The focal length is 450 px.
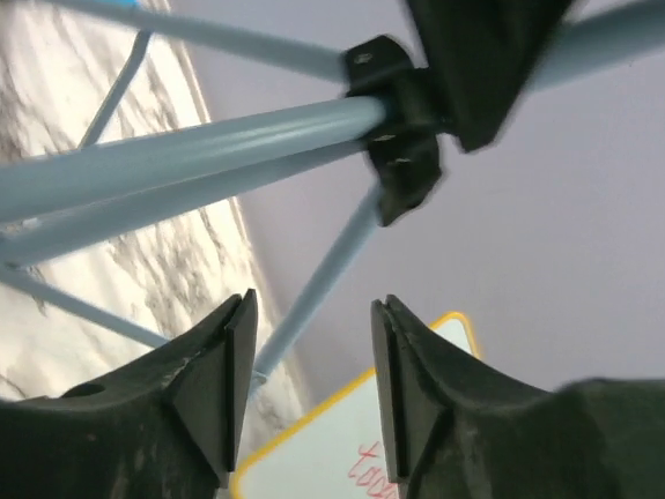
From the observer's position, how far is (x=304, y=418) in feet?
1.33

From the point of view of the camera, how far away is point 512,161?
0.54 m

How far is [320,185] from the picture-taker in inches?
23.71

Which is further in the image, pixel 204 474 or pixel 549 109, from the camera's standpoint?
pixel 549 109

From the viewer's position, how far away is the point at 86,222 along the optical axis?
0.15m

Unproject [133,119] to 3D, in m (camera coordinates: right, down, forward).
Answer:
(-0.188, -0.123, 0.425)

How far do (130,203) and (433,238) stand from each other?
18.98 inches

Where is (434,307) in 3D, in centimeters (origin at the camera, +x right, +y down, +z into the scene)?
(13.5, 7.7, 60.2)

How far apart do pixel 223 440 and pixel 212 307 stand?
0.38 m

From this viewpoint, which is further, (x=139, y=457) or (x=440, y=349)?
(x=440, y=349)

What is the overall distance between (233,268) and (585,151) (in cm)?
44.1

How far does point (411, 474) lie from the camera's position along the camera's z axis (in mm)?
89

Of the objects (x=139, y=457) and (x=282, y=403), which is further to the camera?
(x=282, y=403)

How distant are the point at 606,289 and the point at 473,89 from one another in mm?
514

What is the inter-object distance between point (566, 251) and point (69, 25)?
56.8 centimetres

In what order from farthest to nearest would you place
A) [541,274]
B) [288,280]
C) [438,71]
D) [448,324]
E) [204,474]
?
[288,280], [541,274], [448,324], [438,71], [204,474]

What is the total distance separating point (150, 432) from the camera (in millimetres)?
68

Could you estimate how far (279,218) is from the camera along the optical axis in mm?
622

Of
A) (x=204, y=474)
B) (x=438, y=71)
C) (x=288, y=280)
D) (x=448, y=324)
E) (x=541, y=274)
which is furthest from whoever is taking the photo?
(x=288, y=280)

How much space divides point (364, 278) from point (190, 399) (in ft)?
1.75

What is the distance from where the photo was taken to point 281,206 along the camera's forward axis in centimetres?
61.7

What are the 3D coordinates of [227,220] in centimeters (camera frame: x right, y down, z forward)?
(-13.1, -3.7, 56.7)

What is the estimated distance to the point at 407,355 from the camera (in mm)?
94
